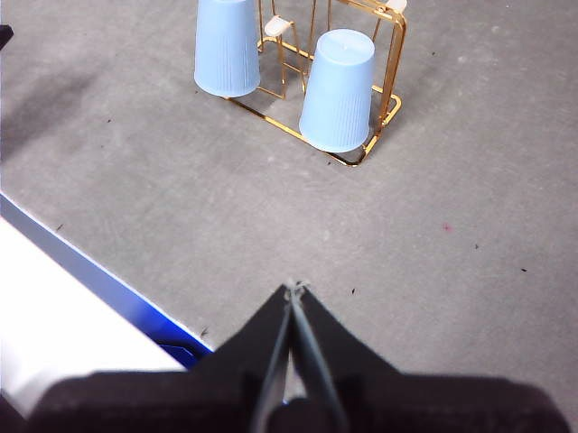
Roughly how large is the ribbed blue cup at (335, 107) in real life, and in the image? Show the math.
True span ≈ 12.4 cm
Endpoints: (332, 152), (341, 29)
Span in the image = √((341 - 332)² + (152 - 29)²) = 123 px
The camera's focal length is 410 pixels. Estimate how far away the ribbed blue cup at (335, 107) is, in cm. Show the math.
Distance from the camera = focal length · true span / span in the image = 410 · 12.4 / 123 = 41.3 cm
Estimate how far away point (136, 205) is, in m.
0.49
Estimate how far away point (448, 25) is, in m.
0.60
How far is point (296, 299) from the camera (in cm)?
11.6
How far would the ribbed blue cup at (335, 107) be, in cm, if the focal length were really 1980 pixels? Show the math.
Distance from the camera = focal length · true span / span in the image = 1980 · 12.4 / 123 = 199.6 cm
